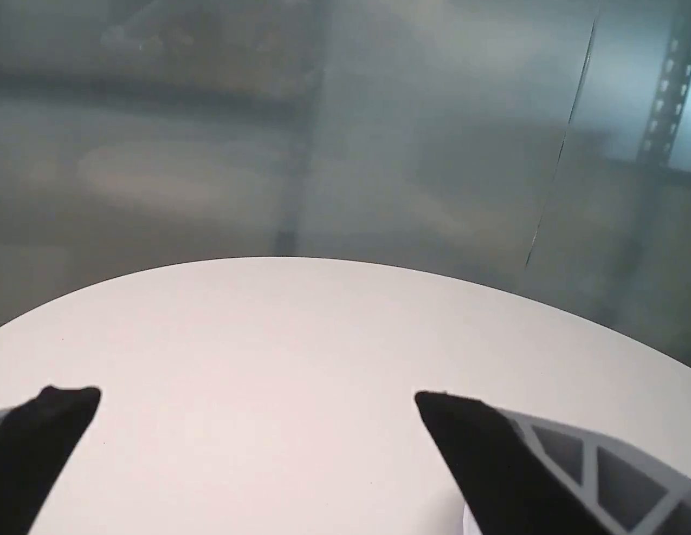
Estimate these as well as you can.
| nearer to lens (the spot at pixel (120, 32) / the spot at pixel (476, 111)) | The spot at pixel (120, 32) |
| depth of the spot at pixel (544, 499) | 7.8 centimeters |
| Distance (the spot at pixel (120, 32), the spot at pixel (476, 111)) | 57.2 centimeters |
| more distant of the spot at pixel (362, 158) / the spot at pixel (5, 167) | The spot at pixel (362, 158) |
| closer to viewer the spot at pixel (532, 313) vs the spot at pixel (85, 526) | The spot at pixel (85, 526) |
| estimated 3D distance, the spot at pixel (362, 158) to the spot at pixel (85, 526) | 69.0 centimeters |
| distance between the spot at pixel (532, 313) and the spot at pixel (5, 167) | 80.2 centimeters |
